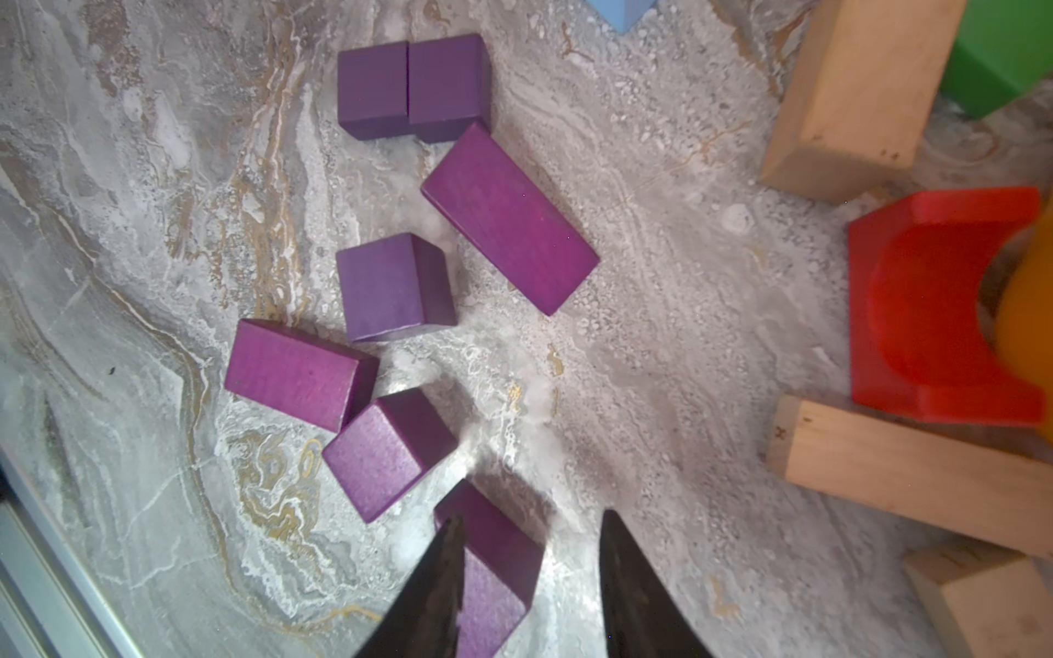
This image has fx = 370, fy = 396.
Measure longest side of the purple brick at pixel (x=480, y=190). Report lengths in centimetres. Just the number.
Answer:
6.3
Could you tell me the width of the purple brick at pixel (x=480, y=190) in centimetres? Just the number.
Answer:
2.9
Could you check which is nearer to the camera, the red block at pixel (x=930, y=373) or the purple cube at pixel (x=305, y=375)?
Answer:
red block
